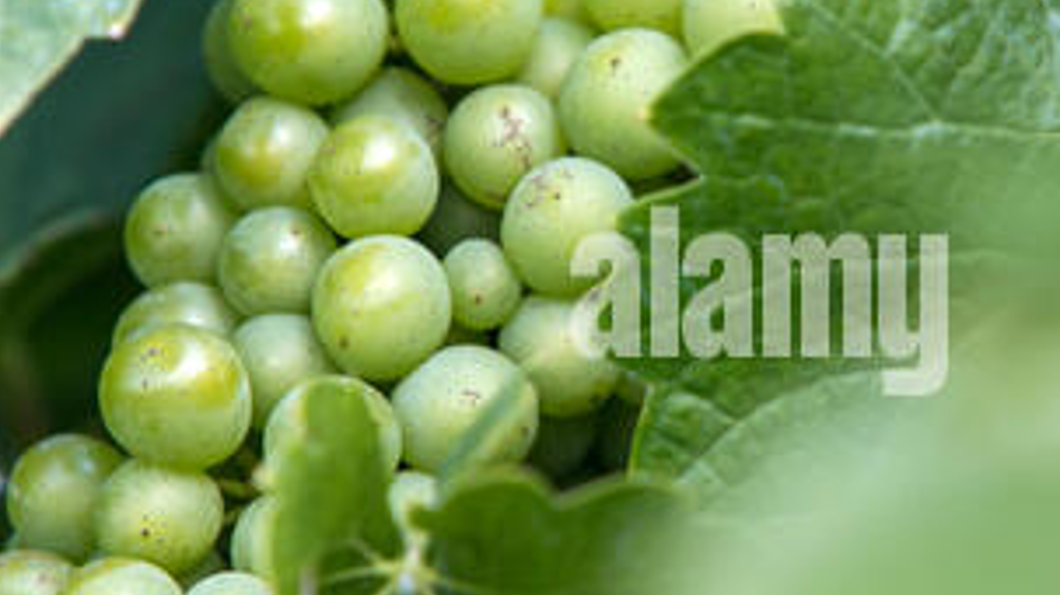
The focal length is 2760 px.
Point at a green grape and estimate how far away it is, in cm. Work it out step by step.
Position in the image: (309, 33)
Opposite edges: (232, 19), (386, 43)
Size in pixels = sqrt((386 - 232)^2 + (43 - 19)^2) = 156 px
Actual size ≈ 1.5 cm
Distance from the camera = focal length * actual size / size in pixels = 2760 * 1.5 / 156 = 26.5 cm
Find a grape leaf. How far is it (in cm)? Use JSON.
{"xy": [890, 138], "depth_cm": 23.7}
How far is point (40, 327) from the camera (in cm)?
31.7
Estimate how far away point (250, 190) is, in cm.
26.1
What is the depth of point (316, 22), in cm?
25.8
